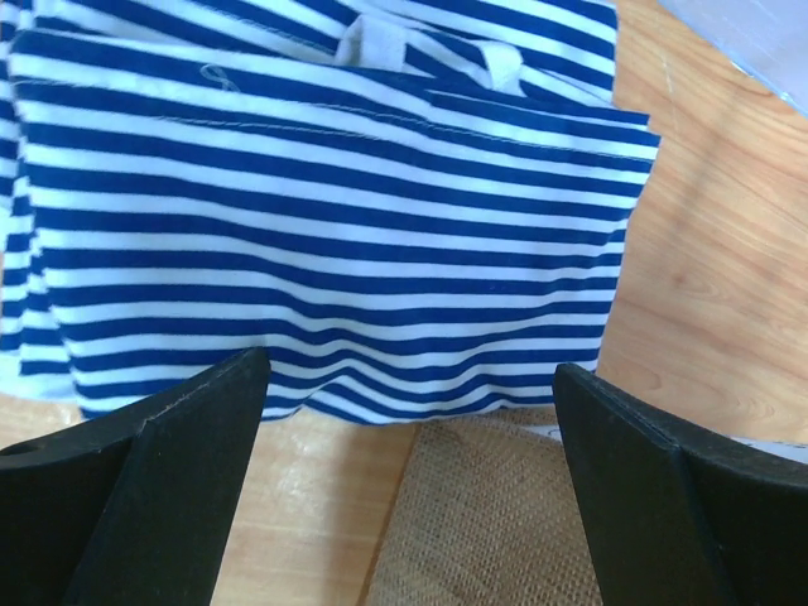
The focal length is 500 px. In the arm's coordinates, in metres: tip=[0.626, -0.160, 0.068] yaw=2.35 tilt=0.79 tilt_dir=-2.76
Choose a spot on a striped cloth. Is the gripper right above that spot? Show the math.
Striped cloth: pixel (383, 192)
Where the gripper would land: (382, 348)
Offset right in the image ≈ -0.003 m
Offset up in the image ≈ 0.052 m
Image right, in the arm's axes = (cos(yaw), sin(yaw)) = (cos(2.35), sin(2.35)) = (-0.703, 0.711)
Image up, in the arm's axes = (-sin(yaw), cos(yaw)) = (-0.711, -0.703)
Move = offset right × image right + offset up × image up = -0.003 × (-0.703, 0.711) + 0.052 × (-0.711, -0.703) = (-0.035, -0.039) m
Target = tip + move = (0.626, -0.160) + (-0.035, -0.039) = (0.591, -0.199) m
Distance to move = √((-0.035)² + (-0.039)²) = 0.052 m
Lined up (within 0.02 m)? 0.052 ≥ 0.02, so no
